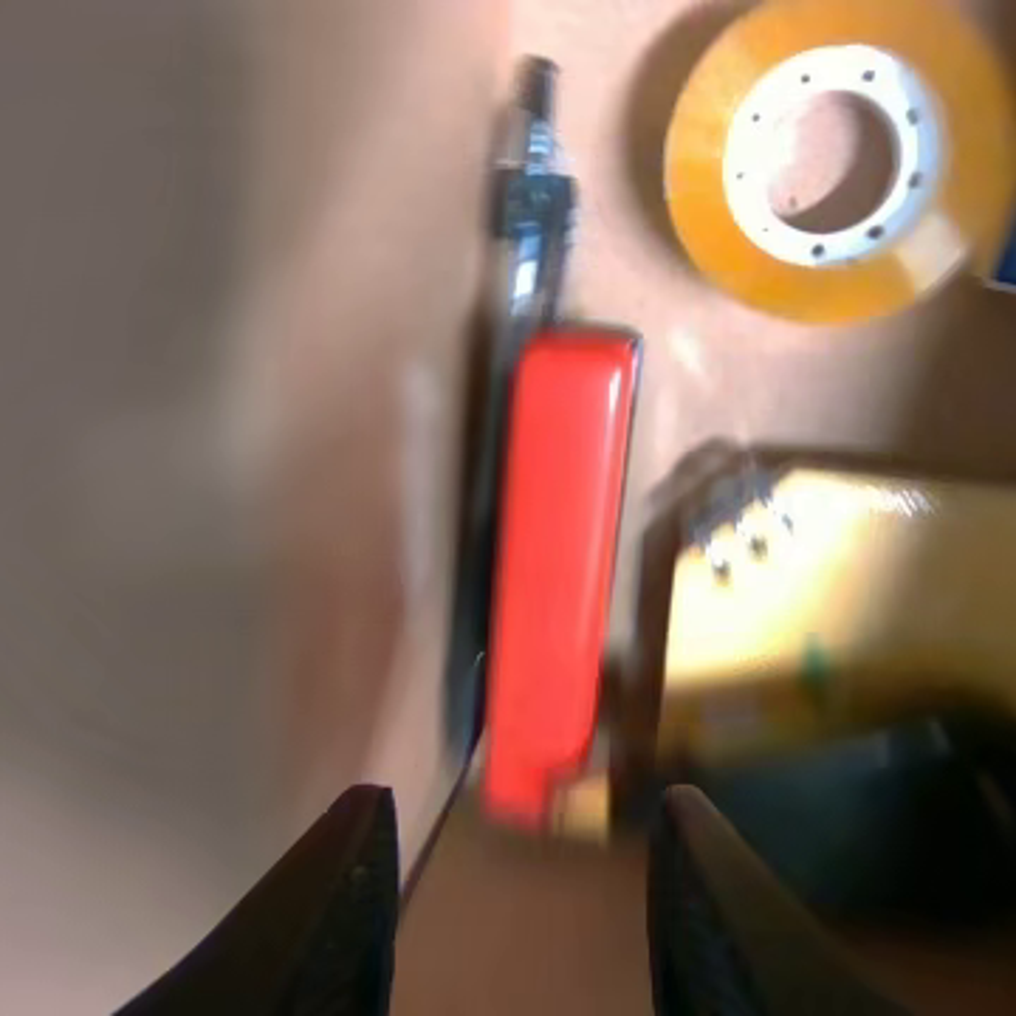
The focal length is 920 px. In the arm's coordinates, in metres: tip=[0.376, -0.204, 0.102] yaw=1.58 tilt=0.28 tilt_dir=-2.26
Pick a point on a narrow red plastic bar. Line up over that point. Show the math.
Narrow red plastic bar: pixel (560, 565)
Going straight down, the gripper lands at: (601, 581)
Error right in the picture ≈ -0.007 m
Error up in the picture ≈ 0.003 m
Picture right, in the arm's axes = (cos(yaw), sin(yaw)) = (cos(1.58), sin(1.58)) = (-0.009, 1.000)
Picture up, in the arm's axes = (-sin(yaw), cos(yaw)) = (-1.000, -0.009)
Move = error right × picture right + error up × picture up = -0.007 × (-0.009, 1.000) + 0.003 × (-1.000, -0.009) = (-0.003, -0.007) m
Goal = tip + move = (0.376, -0.204) + (-0.003, -0.007) = (0.373, -0.211) m
Distance to move = √((-0.003)² + (-0.007)²) = 0.008 m
Lined up before moving (within 0.02 m)? 0.008 < 0.02, so yes
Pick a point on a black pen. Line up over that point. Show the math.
Black pen: pixel (523, 196)
Going straight down, the gripper lands at: (601, 581)
Error right in the picture ≈ -0.021 m
Error up in the picture ≈ 0.068 m
Picture right, in the arm's axes = (cos(yaw), sin(yaw)) = (cos(1.58), sin(1.58)) = (-0.009, 1.000)
Picture up, in the arm's axes = (-sin(yaw), cos(yaw)) = (-1.000, -0.009)
Move = error right × picture right + error up × picture up = -0.021 × (-0.009, 1.000) + 0.068 × (-1.000, -0.009) = (-0.068, -0.022) m
Goal = tip + move = (0.376, -0.204) + (-0.068, -0.022) = (0.308, -0.226) m
Distance to move = √((-0.068)² + (-0.022)²) = 0.071 m
Lined up before moving (within 0.02 m)? 0.071 ≥ 0.02, so no
